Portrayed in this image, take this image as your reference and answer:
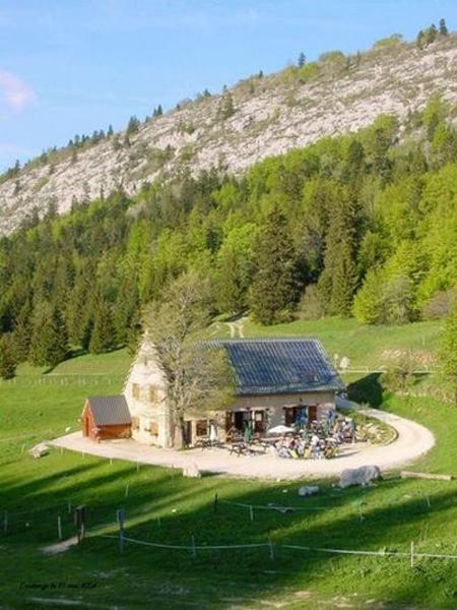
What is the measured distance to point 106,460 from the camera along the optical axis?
162ft

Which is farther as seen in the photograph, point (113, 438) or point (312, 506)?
point (113, 438)

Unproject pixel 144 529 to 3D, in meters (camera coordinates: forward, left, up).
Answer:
(31.03, 3.25, -8.69)

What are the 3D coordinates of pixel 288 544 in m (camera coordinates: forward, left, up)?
(26.16, -1.98, -7.82)

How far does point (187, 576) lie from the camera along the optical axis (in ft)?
78.0

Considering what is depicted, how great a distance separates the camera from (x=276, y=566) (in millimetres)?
23641

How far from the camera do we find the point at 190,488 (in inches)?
1538

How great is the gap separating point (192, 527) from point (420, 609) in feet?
43.0

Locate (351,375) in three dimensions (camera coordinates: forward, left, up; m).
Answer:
(70.19, -10.83, -6.20)

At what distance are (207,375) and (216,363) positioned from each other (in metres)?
1.01

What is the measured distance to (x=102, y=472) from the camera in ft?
152

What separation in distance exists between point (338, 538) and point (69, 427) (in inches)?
1665

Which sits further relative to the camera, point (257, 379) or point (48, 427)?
point (48, 427)

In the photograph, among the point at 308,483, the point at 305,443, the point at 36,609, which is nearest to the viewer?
the point at 36,609

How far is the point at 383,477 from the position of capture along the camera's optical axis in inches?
1453

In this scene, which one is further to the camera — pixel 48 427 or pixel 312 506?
pixel 48 427

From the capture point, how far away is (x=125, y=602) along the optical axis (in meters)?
21.1

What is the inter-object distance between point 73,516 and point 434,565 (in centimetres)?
2006

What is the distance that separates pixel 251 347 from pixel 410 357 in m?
15.3

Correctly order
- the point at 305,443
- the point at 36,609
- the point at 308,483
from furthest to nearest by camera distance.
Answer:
1. the point at 305,443
2. the point at 308,483
3. the point at 36,609

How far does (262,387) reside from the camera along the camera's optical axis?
56.5 metres

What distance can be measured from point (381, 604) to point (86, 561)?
12381mm

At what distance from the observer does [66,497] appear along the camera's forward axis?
41656 mm
